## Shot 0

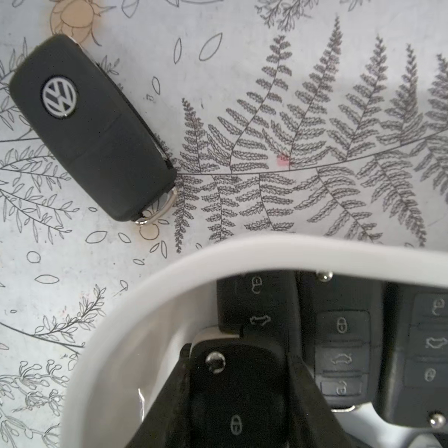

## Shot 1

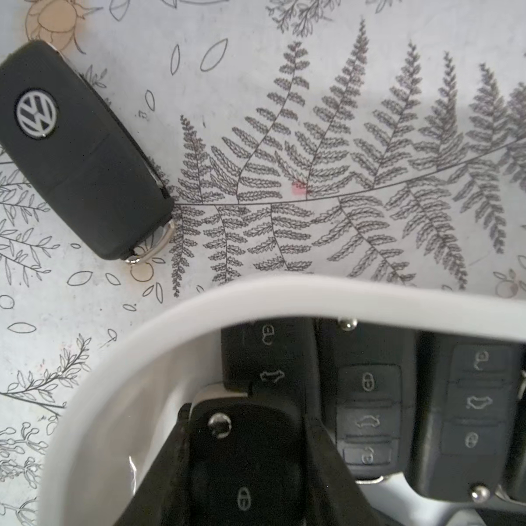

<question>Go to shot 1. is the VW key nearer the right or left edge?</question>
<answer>Left</answer>
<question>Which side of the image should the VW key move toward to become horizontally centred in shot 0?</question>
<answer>Right</answer>
